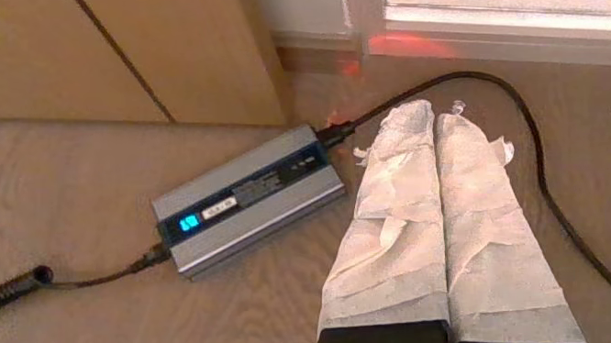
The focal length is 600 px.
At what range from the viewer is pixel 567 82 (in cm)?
81.0

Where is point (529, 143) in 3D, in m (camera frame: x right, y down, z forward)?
(0.307, -0.038, 0.783)

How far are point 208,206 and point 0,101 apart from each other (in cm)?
33.0

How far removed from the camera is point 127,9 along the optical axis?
2.039 feet

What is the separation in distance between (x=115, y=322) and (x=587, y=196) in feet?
2.057

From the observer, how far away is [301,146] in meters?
0.778

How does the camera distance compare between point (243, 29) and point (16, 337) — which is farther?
point (16, 337)

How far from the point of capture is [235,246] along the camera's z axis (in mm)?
750

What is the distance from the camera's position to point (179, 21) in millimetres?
632

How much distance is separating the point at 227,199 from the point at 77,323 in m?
0.249

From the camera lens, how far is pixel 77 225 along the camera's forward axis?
851mm

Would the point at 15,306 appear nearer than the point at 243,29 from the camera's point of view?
No

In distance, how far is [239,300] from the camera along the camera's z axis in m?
0.770

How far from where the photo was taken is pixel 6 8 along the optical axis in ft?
2.104

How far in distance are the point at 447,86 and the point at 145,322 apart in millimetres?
511

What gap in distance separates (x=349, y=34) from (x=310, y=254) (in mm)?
308

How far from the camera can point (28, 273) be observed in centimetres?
78.9

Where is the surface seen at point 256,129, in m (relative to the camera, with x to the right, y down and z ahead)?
(-0.066, -0.060, 0.858)

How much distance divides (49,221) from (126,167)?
124mm

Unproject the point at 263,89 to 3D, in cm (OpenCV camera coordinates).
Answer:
(-4.9, -10.3, 75.1)
